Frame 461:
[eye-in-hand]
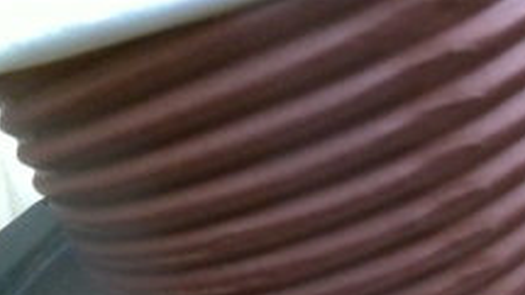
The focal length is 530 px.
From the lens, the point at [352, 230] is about 46 millimetres away.
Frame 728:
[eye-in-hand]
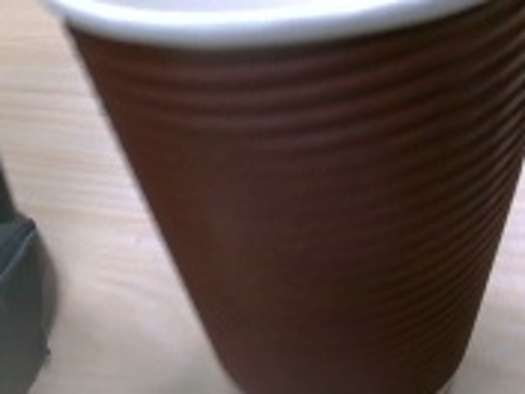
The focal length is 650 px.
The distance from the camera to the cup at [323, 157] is 95 millimetres.
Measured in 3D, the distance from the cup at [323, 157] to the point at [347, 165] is 4 millimetres.
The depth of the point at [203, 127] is 96 millimetres.
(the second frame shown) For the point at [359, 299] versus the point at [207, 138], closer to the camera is the point at [207, 138].
